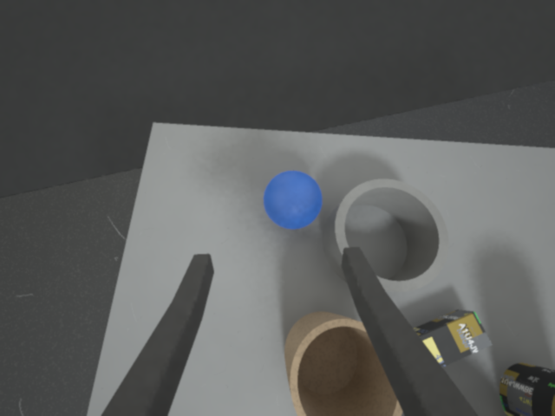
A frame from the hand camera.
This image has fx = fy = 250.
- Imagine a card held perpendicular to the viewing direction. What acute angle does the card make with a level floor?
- Approx. 18°
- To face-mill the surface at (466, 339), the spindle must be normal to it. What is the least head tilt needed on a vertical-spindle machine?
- Approx. 0°
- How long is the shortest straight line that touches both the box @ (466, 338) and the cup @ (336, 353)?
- Approx. 3.9 cm
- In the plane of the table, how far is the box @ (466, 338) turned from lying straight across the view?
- Approx. 19°
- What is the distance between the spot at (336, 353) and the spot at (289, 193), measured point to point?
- Approx. 14.1 cm
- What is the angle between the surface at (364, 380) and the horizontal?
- Approx. 88°
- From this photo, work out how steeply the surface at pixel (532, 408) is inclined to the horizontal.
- Approx. 88°
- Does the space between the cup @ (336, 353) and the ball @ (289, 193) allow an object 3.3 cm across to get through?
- Yes
